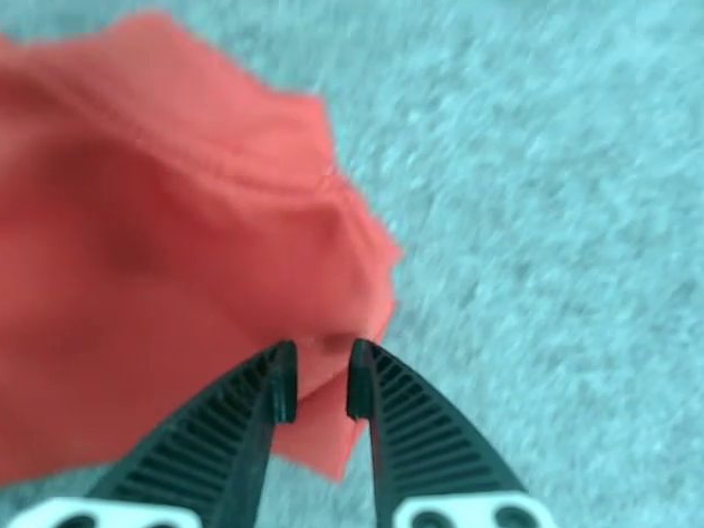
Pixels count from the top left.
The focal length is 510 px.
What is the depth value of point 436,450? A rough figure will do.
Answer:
Its depth is about 0.09m.
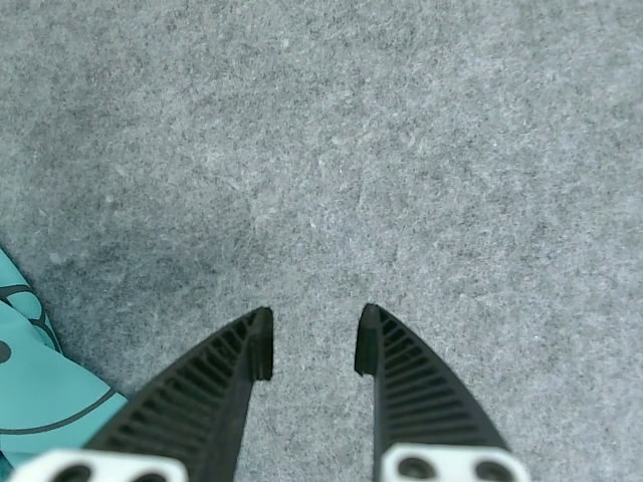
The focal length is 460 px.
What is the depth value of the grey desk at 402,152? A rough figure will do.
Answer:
Its depth is about 0.20m.
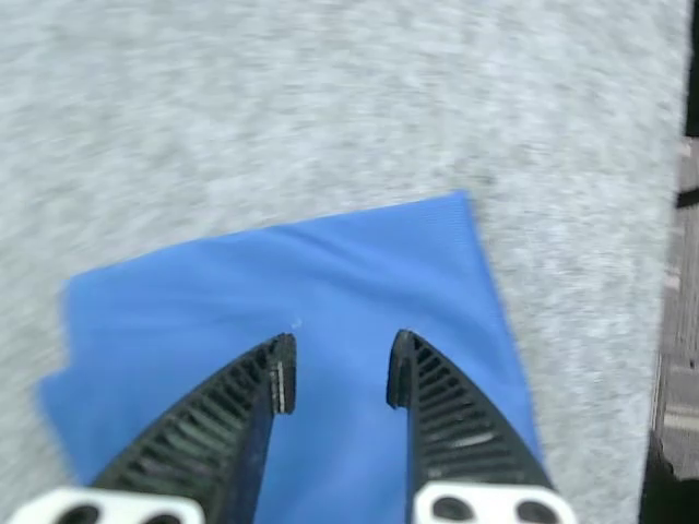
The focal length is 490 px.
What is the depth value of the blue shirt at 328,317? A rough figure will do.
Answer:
Its depth is about 0.21m.
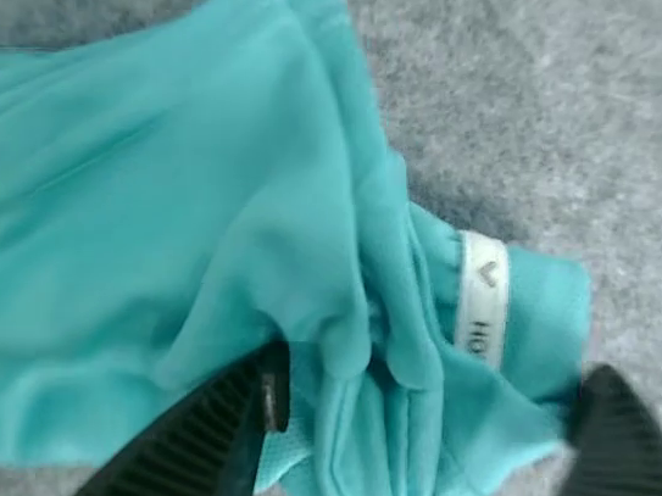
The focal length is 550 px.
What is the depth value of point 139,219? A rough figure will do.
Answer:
Its depth is about 0.13m.
